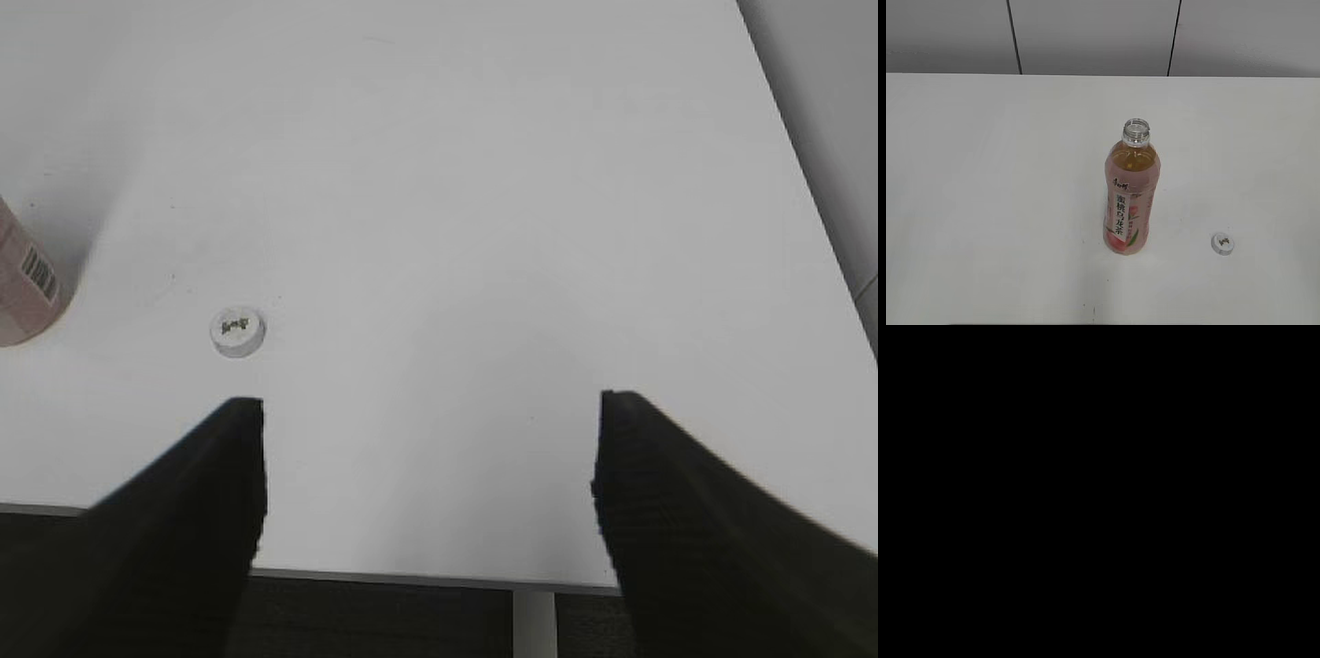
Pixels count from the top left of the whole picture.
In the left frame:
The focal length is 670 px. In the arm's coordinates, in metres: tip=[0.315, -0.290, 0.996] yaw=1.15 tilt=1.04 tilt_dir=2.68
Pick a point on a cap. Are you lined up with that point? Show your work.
Cap: pixel (237, 329)
Spot straight below the gripper: (393, 647)
Error right in the image: about -0.094 m
Error up in the image: about 0.167 m
Image right, in the arm's axes = (cos(yaw), sin(yaw)) = (cos(1.15), sin(1.15)) = (0.408, 0.913)
Image up, in the arm's axes = (-sin(yaw), cos(yaw)) = (-0.913, 0.408)
Move = error right * image right + error up * image up = -0.094 * (0.408, 0.913) + 0.167 * (-0.913, 0.408) = (-0.191, -0.018) m
Target = tip + move = (0.315, -0.290) + (-0.191, -0.018) = (0.124, -0.308) m
Distance to move = sqrt((-0.191)^2 + (-0.018)^2) = 0.192 m
Lined up (within 0.02 m)? 0.192 >= 0.02, so no
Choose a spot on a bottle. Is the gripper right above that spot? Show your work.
Bottle: pixel (24, 282)
Spot straight below the gripper: (393, 647)
Error right in the image: about -0.207 m
Error up in the image: about 0.180 m
Image right, in the arm's axes = (cos(yaw), sin(yaw)) = (cos(1.15), sin(1.15)) = (0.408, 0.913)
Image up, in the arm's axes = (-sin(yaw), cos(yaw)) = (-0.913, 0.408)
Move = error right * image right + error up * image up = -0.207 * (0.408, 0.913) + 0.180 * (-0.913, 0.408) = (-0.249, -0.116) m
Target = tip + move = (0.315, -0.290) + (-0.249, -0.116) = (0.066, -0.406) m
Distance to move = sqrt((-0.249)^2 + (-0.116)^2) = 0.275 m
Lined up (within 0.02 m)? 0.275 >= 0.02, so no
